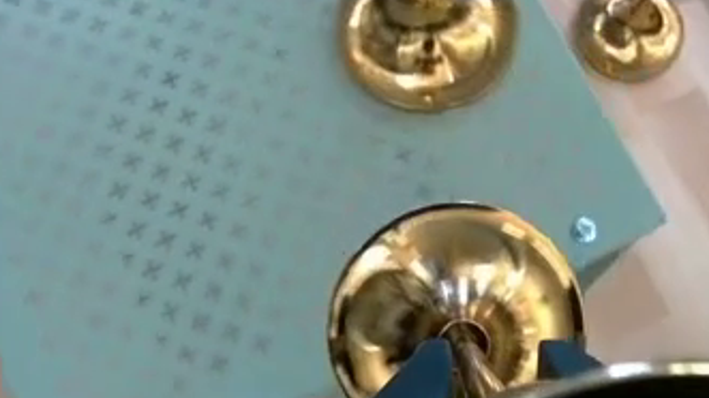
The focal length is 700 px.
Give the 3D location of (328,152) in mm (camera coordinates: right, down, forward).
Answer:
(-8, -16, 261)

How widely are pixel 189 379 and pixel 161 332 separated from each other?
0.063 feet

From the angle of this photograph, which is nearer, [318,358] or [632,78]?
[318,358]

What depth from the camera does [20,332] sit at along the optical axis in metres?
0.25

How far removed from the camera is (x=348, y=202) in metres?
0.25

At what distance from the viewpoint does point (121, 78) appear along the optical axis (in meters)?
0.28

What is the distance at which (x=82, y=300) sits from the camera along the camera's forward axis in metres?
0.25

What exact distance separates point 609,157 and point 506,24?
62 mm

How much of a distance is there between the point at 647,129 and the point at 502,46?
197 millimetres

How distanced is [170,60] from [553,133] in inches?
5.76

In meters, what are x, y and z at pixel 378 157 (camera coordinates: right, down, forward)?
(0.009, -0.015, 0.258)

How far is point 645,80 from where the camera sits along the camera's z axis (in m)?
0.42

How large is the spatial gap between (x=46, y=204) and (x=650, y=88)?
337mm

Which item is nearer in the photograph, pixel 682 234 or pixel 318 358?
pixel 318 358

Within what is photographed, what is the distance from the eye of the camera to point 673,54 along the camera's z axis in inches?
16.35

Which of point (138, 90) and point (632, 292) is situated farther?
point (632, 292)

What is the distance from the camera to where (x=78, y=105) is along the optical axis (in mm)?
274

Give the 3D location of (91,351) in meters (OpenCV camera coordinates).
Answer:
(-0.088, 0.052, 0.244)

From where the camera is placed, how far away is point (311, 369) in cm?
23.6

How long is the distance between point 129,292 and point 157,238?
0.02 m

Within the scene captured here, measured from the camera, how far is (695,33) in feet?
1.40
